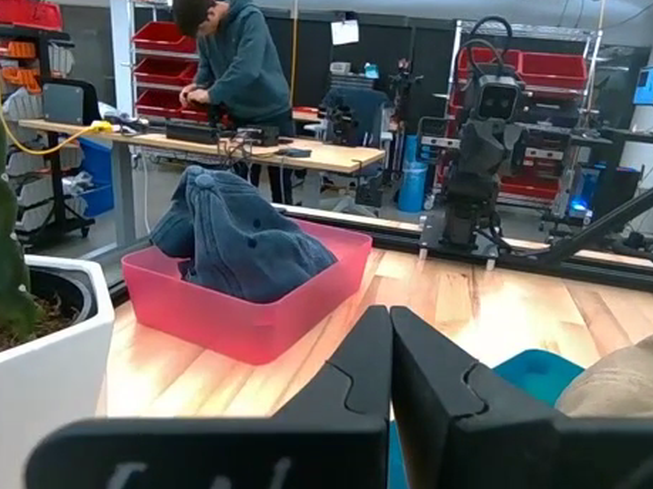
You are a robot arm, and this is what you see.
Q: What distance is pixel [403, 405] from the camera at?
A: 0.085 metres
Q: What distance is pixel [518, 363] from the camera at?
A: 0.356 metres
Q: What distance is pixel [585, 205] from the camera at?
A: 4.179 metres
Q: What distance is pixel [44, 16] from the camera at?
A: 2.639 metres
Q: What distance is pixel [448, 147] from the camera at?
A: 0.582 metres
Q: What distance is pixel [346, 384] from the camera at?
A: 0.067 metres
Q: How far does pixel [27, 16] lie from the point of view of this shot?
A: 2.550 metres
